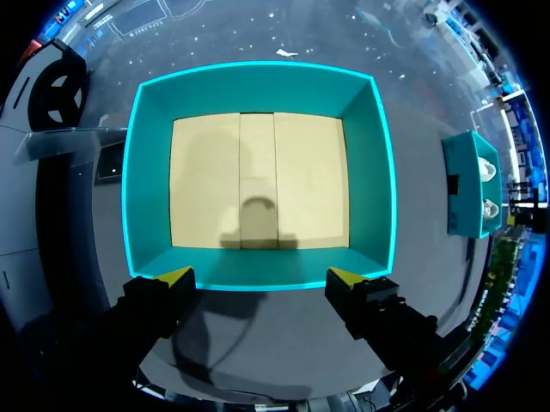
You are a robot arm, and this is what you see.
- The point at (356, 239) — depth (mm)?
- 308 millimeters
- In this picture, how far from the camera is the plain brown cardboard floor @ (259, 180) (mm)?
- 330 millimeters
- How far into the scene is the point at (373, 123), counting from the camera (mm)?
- 224 millimeters
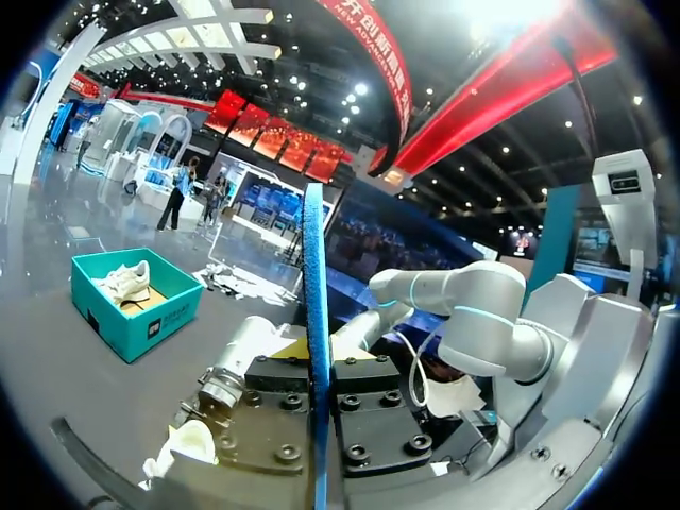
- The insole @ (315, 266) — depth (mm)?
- 83 millimeters
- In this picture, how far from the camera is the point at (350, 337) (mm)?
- 541 millimeters
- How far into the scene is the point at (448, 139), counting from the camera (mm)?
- 4174 millimeters
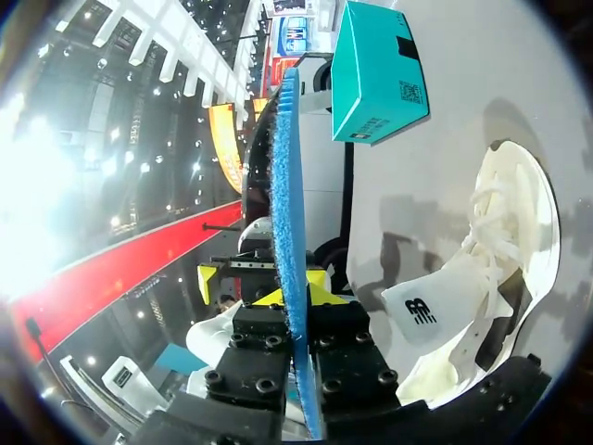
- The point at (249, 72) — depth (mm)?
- 5456 millimeters
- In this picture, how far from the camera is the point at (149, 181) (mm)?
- 3883 millimeters
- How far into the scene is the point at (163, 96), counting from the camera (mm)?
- 3656 millimeters
